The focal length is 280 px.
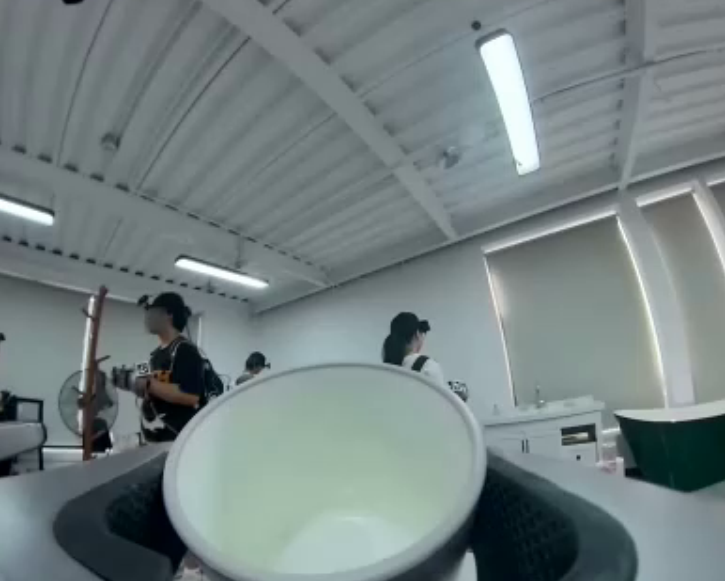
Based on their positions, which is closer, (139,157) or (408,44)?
(408,44)

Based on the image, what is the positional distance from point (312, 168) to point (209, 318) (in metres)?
3.71

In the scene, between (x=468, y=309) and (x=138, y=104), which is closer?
(x=138, y=104)

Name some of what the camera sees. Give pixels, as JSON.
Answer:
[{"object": "white mug", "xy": [323, 501]}]

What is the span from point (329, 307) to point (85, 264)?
4.03 m

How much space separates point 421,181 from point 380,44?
53.76 inches

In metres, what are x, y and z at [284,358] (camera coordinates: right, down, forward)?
(-1.419, 1.246, 4.990)

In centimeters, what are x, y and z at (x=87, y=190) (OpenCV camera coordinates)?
(-258.0, -100.1, 192.0)

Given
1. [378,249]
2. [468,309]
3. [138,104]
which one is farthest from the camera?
[378,249]

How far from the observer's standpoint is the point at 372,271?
4.42 meters

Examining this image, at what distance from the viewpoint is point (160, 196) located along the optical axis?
95.24 inches

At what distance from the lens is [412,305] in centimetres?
395.5

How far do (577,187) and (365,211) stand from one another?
252.7cm

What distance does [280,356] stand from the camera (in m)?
5.06

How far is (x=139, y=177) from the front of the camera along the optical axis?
6.888 ft

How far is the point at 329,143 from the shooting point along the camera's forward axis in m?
2.26

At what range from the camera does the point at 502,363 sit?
10.420ft

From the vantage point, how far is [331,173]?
2.60 meters
